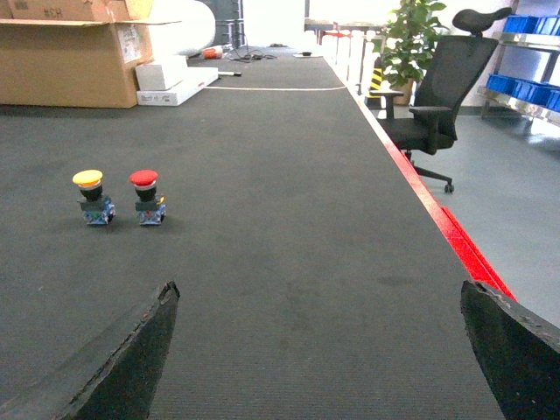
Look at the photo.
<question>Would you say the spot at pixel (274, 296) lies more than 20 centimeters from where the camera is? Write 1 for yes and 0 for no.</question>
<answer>1</answer>
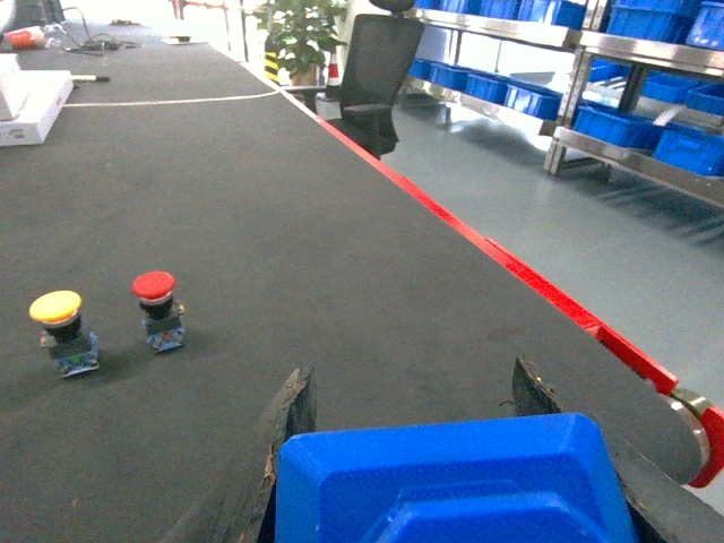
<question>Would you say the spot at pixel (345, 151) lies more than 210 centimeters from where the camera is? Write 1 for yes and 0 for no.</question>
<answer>0</answer>
